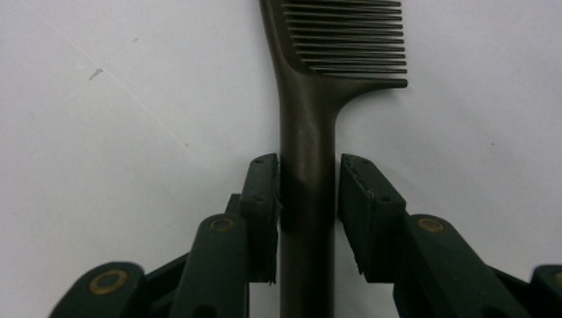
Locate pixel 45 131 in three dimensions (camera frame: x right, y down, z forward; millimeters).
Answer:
(-89, -11, 112)

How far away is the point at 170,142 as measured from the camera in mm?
113

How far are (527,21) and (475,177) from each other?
6.2 cm

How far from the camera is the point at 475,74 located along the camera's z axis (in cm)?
11.2

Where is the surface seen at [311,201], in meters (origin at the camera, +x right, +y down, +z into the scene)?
(0.009, 0.012, 0.085)

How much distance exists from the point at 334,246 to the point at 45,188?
11.1 cm

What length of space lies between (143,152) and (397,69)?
0.095 metres

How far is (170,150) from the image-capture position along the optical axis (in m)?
0.113

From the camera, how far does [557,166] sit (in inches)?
4.54

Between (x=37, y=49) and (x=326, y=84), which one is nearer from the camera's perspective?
(x=326, y=84)

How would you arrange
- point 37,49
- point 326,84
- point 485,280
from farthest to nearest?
1. point 37,49
2. point 326,84
3. point 485,280

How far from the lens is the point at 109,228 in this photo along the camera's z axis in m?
0.115

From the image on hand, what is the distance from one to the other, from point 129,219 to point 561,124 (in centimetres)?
17.3

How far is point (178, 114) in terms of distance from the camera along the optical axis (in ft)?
0.367

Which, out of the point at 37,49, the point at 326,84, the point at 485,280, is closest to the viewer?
the point at 485,280

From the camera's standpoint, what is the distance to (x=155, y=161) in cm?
11.3

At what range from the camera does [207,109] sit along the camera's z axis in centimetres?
11.2

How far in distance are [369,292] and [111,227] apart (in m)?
0.106

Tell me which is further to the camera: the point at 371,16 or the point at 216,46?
the point at 216,46

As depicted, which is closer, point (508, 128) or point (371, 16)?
point (371, 16)

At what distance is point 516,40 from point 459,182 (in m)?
0.058

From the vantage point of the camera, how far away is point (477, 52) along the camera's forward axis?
0.364 ft

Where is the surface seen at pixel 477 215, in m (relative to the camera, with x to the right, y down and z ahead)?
(0.079, 0.023, 0.117)
